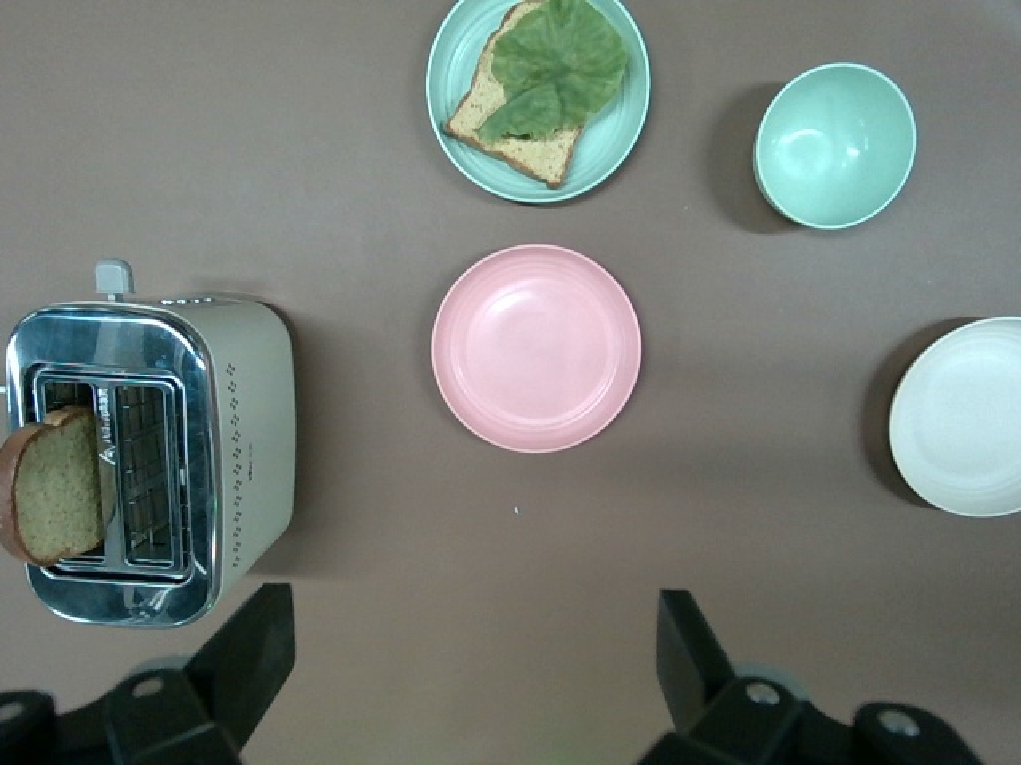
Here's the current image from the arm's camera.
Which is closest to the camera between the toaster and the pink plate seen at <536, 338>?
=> The toaster
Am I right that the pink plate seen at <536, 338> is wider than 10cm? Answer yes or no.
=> Yes
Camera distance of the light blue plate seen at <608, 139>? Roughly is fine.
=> About 56cm
